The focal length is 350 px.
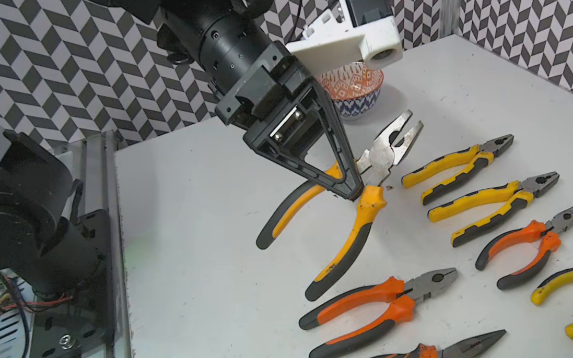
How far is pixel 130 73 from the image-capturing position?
0.66 meters

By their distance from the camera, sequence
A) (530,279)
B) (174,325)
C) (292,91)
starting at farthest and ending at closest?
(174,325) > (530,279) > (292,91)

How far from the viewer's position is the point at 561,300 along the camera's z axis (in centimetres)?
28.4

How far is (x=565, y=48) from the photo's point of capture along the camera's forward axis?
52.4cm

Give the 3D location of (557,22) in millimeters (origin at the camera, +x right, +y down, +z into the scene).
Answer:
(453, -248, 530)

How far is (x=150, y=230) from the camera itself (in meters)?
0.48

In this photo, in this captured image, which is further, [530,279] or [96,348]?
[96,348]

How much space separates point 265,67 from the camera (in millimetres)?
254

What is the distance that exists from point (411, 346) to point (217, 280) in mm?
215

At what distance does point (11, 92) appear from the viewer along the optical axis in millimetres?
628

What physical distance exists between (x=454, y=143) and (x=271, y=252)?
1.005 feet

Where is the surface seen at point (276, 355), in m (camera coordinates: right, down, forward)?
(-0.007, 0.152, 0.316)

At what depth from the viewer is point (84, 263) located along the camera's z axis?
0.42m

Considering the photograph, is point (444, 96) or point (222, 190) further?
point (444, 96)

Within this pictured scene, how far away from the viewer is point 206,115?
0.73 meters

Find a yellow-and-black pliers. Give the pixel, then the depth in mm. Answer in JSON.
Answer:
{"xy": [366, 210], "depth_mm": 244}

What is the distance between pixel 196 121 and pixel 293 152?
491 mm

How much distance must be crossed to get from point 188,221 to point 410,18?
0.59 metres
